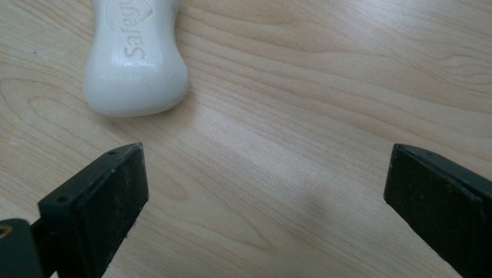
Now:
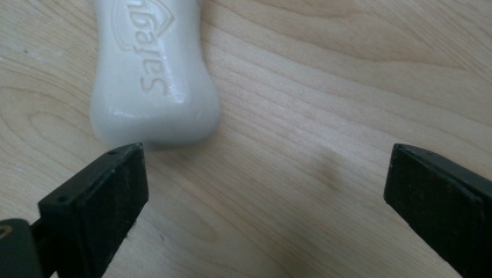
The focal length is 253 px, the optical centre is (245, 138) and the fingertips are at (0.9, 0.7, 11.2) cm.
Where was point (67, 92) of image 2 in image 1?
[65, 81]
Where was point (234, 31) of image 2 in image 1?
[203, 35]
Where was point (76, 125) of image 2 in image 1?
[68, 106]
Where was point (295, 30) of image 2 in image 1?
[250, 33]
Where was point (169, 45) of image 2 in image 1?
[148, 27]
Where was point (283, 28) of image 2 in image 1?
[241, 32]
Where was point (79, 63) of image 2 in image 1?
[78, 60]
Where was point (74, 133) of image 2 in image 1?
[67, 112]
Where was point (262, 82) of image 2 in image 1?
[226, 69]
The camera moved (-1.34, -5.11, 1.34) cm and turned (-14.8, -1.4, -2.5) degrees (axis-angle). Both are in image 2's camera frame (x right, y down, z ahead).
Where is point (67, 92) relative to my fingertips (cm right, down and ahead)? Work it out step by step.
Same point in image 1: (65, 81)
Lens distortion: small
With the camera's turn undone = (65, 81) rotated by (14.8, 1.4, 2.5) degrees = (61, -1)
Shift in y = -1 − 92 = -93 px
Pixels from centre = -1 − 138 = -139 px
Depth = (focal length × move down − pixels from centre × move ahead) ÷ shift = (253 × (-5.11) − (-139) × 1.34) ÷ (-93) = (-1292.83 − (-186.26)) ÷ (-93) = -1106.57 ÷ (-93) = 11.9 cm
Right of the camera = (x − centre x) × depth ÷ focal length = (67 − 245) × 11.9 ÷ 253 = -8.4 cm
Down from the camera = (y − centre y) × depth ÷ focal length = (92 − 138) × 11.9 ÷ 253 = -2.2 cm
Offset = (right, down, depth) − fingertips = (-8.4, -2.2, 11.9) − (0.9, 0.7, 11.2) = (-9.3, -2.9, 0.7) cm
Between the fingers? no
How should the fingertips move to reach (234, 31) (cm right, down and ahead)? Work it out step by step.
Same point in image 1: (203, 35)
Lens distortion: small
With the camera's turn undone = (203, 35) rotated by (14.8, 1.4, 2.5) degrees = (210, -54)
Shift in y = -54 − 31 = -85 px
Pixels from centre = -54 − 138 = -192 px
Depth = (focal length × move down − pixels from centre × move ahead) ÷ shift = (253 × (-5.11) − (-192) × 1.34) ÷ (-85) = (-1292.83 − (-257.28)) ÷ (-85) = -1035.55 ÷ (-85) = 12.2 cm
Right of the camera = (x − centre x) × depth ÷ focal length = (234 − 245) × 12.2 ÷ 253 = -0.5 cm
Down from the camera = (y − centre y) × depth ÷ focal length = (31 − 138) × 12.2 ÷ 253 = -5.2 cm
Offset = (right, down, depth) − fingertips = (-0.5, -5.2, 12.2) − (0.9, 0.7, 11.2) = (-1.4, -5.9, 1.0) cm
Between the fingers? no
